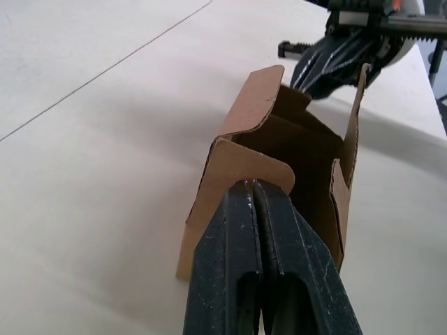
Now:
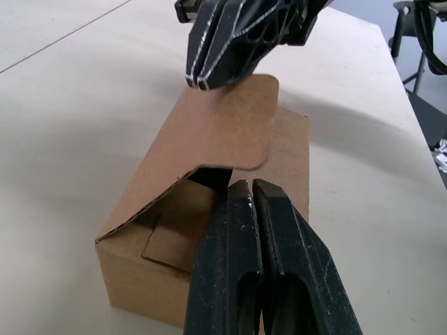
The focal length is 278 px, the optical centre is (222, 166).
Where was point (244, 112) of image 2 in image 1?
moved
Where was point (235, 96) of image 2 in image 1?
moved
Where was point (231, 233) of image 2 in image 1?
on the gripper
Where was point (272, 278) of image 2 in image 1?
on the gripper
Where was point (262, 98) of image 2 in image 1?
moved
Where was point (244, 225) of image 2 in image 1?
on the gripper
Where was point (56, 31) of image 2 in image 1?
[120, 41]
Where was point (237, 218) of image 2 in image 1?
on the gripper
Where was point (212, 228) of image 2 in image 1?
on the gripper
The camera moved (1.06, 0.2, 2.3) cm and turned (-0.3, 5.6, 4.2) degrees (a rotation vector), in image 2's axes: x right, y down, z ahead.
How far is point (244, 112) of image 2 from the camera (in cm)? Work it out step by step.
Match in image 1: it moved, so can't triangulate
Estimated depth ≈ 9.3 cm
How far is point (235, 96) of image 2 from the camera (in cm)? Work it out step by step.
Match in image 1: it moved, so can't triangulate
Estimated depth ≈ 9.7 cm
